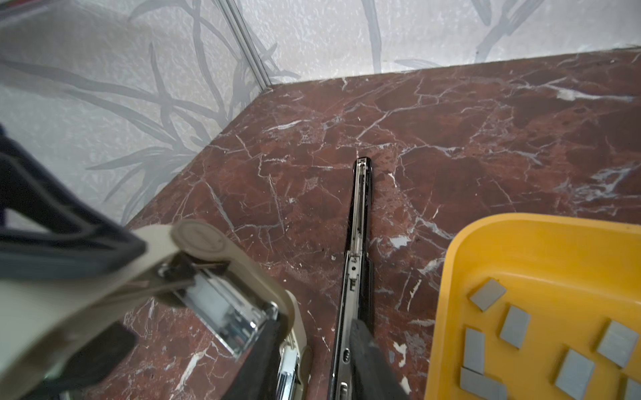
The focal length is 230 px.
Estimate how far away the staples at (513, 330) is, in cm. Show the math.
True span ≈ 2.7 cm
Edge pixels: (509, 343), (521, 310)
Apparent span = √((521 − 509)² + (343 − 310)²) = 35 px
Distance = focal length × true span / apparent span = 230 × 2.7 / 35 = 17.7 cm
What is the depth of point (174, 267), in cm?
9.0
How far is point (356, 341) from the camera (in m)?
0.080
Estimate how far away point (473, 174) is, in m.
0.273
